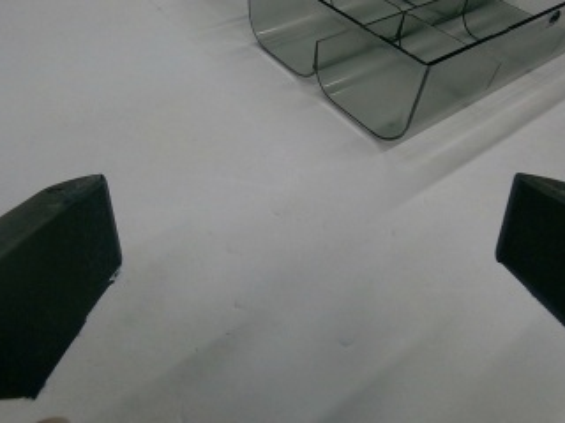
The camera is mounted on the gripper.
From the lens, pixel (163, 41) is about 22.5 centimeters away.
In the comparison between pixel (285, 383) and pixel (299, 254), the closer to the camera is pixel (285, 383).
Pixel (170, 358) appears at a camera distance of 11.7 centimeters.
